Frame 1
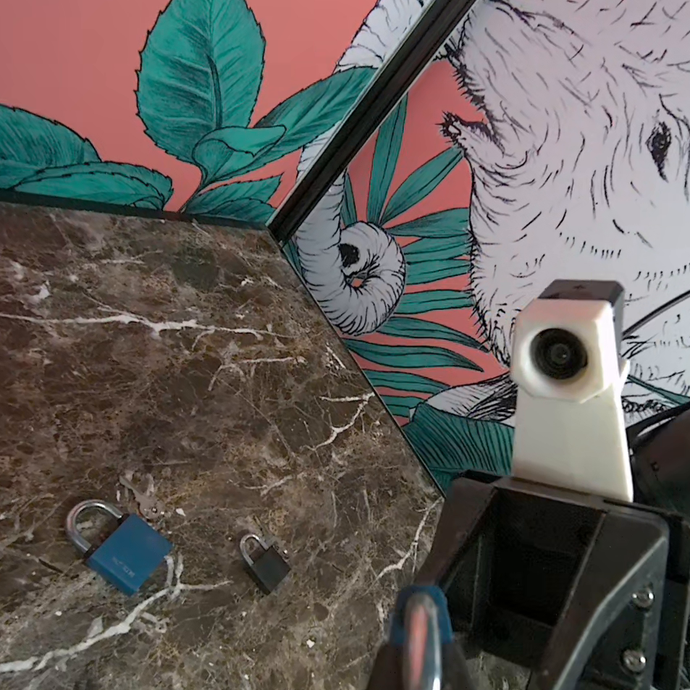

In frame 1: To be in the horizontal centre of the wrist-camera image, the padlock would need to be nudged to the right.
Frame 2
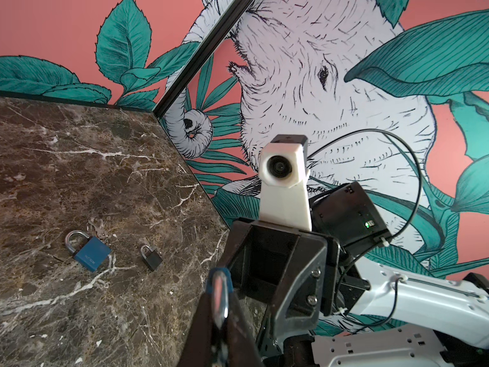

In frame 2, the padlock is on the left.
